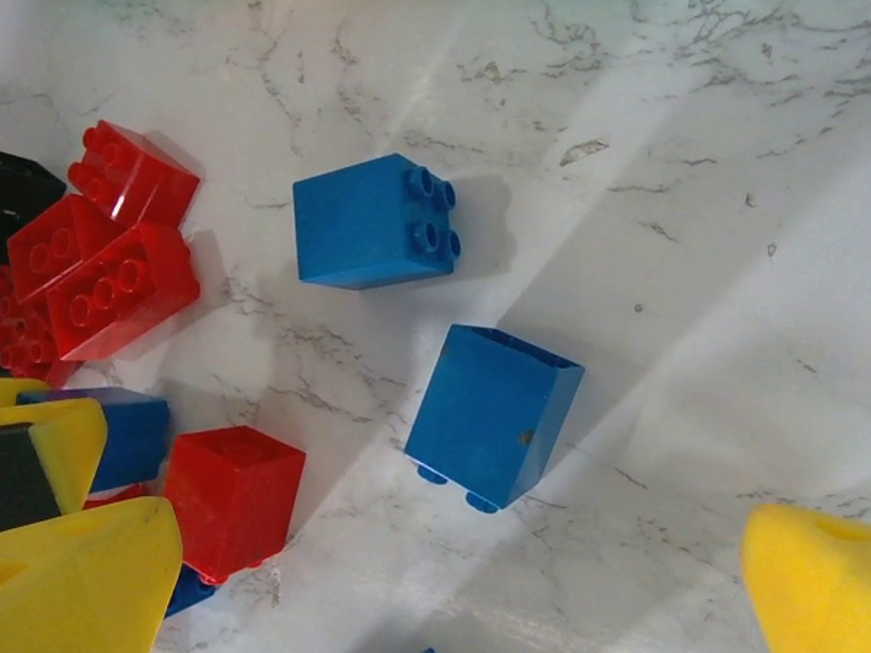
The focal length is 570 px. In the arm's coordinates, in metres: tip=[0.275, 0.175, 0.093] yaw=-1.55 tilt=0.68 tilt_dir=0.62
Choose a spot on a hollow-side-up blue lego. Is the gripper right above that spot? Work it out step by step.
Hollow-side-up blue lego: pixel (501, 393)
Spot straight below the gripper: (578, 462)
Gap right in the image ≈ -0.012 m
Gap up in the image ≈ 0.021 m
Image right, in the arm's axes = (cos(yaw), sin(yaw)) = (cos(-1.55), sin(-1.55)) = (0.021, -1.000)
Image up, in the arm's axes = (-sin(yaw), cos(yaw)) = (1.000, 0.021)
Move = gap right × image right + gap up × image up = -0.012 × (0.021, -1.000) + 0.021 × (1.000, 0.021) = (0.021, 0.012) m
Goal = tip + move = (0.275, 0.175) + (0.021, 0.012) = (0.296, 0.187) m
Length of the move = √(0.021² + 0.012²) = 0.024 m
Lined up (within 0.02 m)? 0.024 ≥ 0.02, so no
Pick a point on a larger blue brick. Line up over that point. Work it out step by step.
Larger blue brick: pixel (135, 415)
Spot straight below the gripper: (578, 462)
Gap right in the image ≈ -0.166 m
Gap up in the image ≈ 0.010 m
Image right, in the arm's axes = (cos(yaw), sin(yaw)) = (cos(-1.55), sin(-1.55)) = (0.021, -1.000)
Image up, in the arm's axes = (-sin(yaw), cos(yaw)) = (1.000, 0.021)
Move = gap right × image right + gap up × image up = -0.166 × (0.021, -1.000) + 0.010 × (1.000, 0.021) = (0.007, 0.166) m
Goal = tip + move = (0.275, 0.175) + (0.007, 0.166) = (0.282, 0.341) m
Length of the move = √(0.007² + 0.166²) = 0.166 m
Lined up to begin with (within 0.02 m)? 0.166 ≥ 0.02, so no
